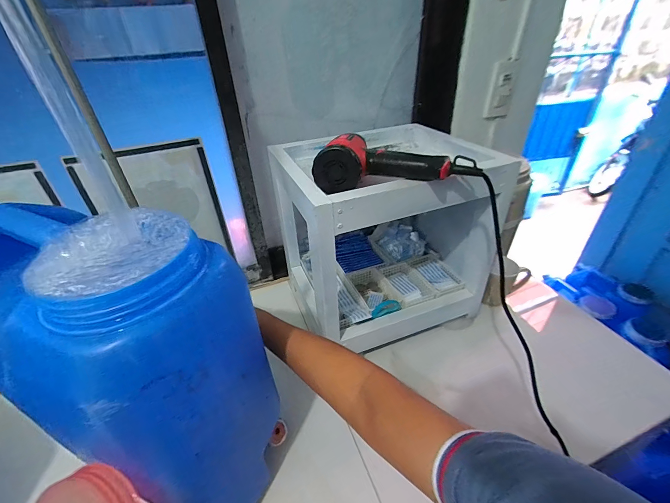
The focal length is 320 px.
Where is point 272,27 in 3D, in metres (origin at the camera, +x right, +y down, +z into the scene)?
(-0.118, -0.426, 0.599)

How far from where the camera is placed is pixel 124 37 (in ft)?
5.03

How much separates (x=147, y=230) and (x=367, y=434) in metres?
0.29

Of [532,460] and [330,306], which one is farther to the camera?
[330,306]

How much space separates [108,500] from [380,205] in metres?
0.42

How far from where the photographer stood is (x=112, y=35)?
4.969 feet

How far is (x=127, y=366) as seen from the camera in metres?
0.22

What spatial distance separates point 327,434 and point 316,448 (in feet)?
0.09

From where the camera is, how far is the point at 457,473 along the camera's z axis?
0.739 feet

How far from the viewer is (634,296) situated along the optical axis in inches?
56.64

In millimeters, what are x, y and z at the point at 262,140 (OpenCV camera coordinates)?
(-160, -244, 694)

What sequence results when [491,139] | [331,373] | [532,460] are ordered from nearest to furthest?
1. [532,460]
2. [331,373]
3. [491,139]

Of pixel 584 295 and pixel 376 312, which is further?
pixel 584 295

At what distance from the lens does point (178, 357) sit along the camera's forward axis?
25.1 centimetres

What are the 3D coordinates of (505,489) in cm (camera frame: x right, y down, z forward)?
(10.6, 14.7, 19.5)

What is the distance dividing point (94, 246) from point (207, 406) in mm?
170

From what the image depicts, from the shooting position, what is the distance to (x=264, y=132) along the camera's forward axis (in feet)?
2.27

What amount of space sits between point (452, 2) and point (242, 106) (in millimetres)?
485

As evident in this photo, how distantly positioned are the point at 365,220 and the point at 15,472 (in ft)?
2.29

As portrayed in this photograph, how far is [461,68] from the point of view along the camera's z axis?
0.72m

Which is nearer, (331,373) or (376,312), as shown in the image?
(331,373)

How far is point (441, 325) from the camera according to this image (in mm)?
696

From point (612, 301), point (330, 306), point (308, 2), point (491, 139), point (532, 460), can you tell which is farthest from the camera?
point (612, 301)
